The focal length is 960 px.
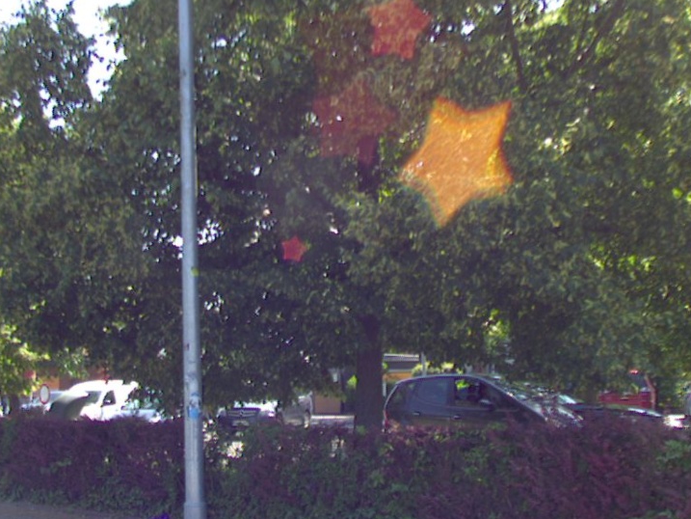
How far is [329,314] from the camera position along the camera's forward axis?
9219mm

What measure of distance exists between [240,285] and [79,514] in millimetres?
2963

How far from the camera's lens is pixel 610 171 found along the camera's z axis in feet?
27.4

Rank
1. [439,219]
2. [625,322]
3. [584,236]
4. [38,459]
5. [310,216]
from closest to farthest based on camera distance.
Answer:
1. [439,219]
2. [625,322]
3. [584,236]
4. [310,216]
5. [38,459]

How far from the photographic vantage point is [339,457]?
28.1 feet

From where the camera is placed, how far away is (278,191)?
33.0 ft

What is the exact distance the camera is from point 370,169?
37.7ft

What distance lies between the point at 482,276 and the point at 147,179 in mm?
3811

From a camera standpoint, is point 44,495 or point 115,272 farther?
point 44,495

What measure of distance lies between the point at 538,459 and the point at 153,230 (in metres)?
4.57

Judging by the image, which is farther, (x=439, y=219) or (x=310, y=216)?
(x=310, y=216)

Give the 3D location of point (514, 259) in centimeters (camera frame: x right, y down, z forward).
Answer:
(125, 1, 755)

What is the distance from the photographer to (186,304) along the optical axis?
10.2 meters

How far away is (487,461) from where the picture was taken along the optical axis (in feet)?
24.8

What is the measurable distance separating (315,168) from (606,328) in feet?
10.6

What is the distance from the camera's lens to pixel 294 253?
392 inches

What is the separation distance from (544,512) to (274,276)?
352cm

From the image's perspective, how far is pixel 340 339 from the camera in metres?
9.77

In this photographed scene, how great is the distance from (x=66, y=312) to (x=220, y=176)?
228 centimetres

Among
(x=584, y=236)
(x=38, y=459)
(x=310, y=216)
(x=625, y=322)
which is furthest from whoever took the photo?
(x=38, y=459)

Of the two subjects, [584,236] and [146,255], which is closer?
[584,236]

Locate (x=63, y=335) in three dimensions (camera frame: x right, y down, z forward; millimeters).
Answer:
(-3271, 831, 10832)

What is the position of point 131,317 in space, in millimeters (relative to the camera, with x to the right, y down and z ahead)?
(-2497, 649, 11031)
